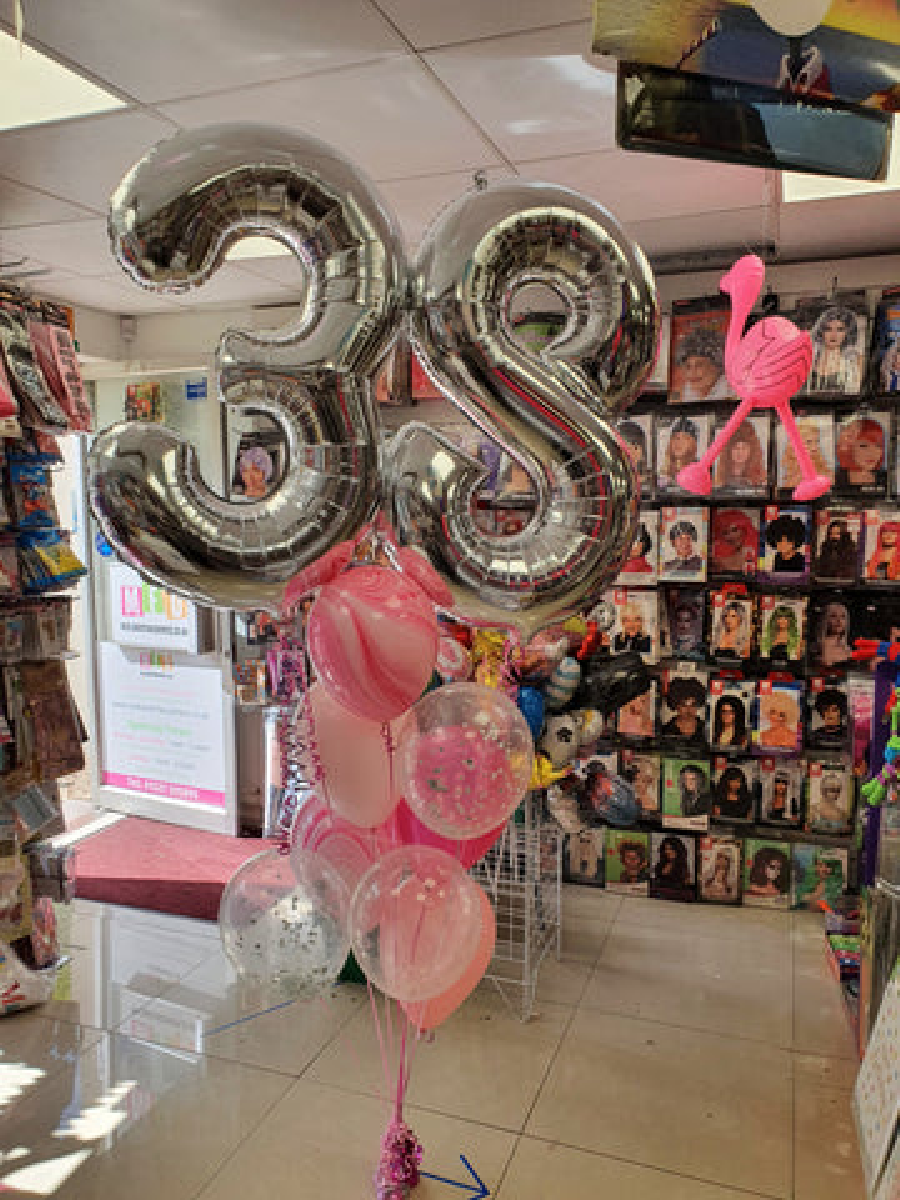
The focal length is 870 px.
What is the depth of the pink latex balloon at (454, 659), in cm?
177.2
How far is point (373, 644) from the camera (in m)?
1.21
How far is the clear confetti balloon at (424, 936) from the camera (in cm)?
144.1
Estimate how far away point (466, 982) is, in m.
1.55
